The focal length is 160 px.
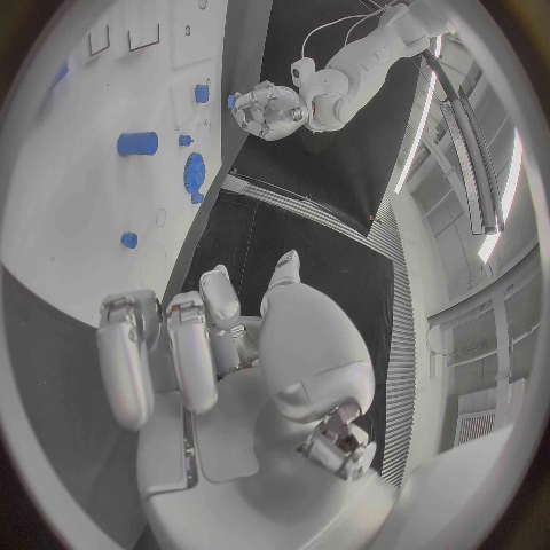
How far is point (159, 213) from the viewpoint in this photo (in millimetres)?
187

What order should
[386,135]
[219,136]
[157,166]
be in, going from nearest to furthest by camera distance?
[157,166] < [219,136] < [386,135]

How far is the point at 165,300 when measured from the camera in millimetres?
260

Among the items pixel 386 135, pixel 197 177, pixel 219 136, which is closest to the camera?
pixel 197 177

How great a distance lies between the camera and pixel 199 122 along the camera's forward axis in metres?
0.212

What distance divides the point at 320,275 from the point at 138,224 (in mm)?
909

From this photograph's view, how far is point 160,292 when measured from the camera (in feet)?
0.777

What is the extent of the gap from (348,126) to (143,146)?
115.1cm

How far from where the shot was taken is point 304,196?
105.3 cm

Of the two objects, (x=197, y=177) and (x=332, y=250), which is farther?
(x=332, y=250)

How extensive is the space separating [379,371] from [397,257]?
898 millimetres

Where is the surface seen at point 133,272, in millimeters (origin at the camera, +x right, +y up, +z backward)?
(-171, 3, -153)

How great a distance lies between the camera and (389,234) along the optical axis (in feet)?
4.158

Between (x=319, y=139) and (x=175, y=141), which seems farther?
(x=319, y=139)

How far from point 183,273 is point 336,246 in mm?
948

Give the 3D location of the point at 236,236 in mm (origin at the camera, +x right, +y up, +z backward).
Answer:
(-186, 183, -894)

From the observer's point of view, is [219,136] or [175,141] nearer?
[175,141]

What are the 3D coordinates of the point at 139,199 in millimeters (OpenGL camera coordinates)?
(-147, 69, -133)

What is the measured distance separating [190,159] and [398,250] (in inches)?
68.91

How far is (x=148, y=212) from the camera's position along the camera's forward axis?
0.523ft

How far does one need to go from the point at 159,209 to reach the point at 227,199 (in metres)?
0.797

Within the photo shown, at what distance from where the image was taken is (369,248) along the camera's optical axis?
3.458ft

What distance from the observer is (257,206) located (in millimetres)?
971
